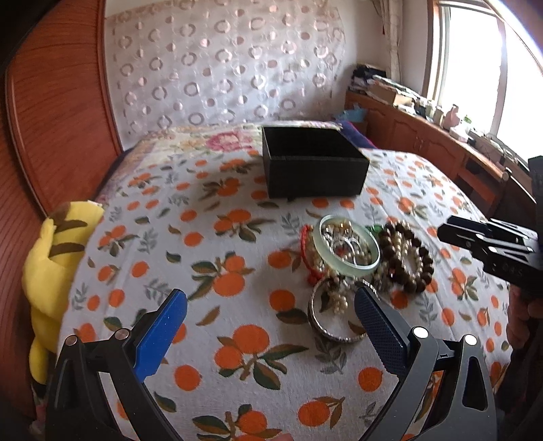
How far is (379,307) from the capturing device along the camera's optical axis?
0.082m

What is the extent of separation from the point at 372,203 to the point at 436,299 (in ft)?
0.507

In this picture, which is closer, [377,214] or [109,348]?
[109,348]

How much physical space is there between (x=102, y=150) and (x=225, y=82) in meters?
1.345

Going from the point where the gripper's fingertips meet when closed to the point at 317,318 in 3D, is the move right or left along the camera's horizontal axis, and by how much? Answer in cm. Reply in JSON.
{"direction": "right", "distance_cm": 3.7}

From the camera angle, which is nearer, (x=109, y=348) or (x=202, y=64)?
(x=109, y=348)

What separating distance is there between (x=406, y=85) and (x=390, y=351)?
7.804 feet

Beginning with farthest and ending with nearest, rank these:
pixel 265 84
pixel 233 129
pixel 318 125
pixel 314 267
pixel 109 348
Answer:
1. pixel 265 84
2. pixel 318 125
3. pixel 233 129
4. pixel 314 267
5. pixel 109 348

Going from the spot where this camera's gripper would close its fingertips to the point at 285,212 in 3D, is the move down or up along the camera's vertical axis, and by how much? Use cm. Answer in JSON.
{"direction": "up", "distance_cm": 5.6}

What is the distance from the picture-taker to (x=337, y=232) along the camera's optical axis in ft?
0.651

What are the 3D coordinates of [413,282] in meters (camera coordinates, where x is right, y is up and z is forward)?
(0.133, -0.048, 0.159)

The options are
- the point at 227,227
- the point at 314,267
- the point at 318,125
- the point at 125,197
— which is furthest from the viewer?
the point at 318,125

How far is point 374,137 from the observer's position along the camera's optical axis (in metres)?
1.641

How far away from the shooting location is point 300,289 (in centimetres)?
17.5

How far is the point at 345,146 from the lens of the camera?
286mm

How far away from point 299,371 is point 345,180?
0.218m

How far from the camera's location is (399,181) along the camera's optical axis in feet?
1.021

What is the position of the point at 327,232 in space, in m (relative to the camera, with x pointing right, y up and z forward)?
(0.054, -0.002, 0.194)

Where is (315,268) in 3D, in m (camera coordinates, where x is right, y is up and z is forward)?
(0.038, -0.033, 0.176)

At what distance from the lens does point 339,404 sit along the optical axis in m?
0.104

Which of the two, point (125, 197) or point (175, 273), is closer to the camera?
point (175, 273)

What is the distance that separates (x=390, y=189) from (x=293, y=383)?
0.303 m

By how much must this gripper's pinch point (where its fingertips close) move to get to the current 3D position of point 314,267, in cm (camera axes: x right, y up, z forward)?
(3.8, 0.3, 4.6)

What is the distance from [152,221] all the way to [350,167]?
0.834ft

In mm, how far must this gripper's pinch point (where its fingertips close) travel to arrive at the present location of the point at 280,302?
44

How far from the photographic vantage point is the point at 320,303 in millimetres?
165

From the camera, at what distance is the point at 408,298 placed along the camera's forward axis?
0.162 m
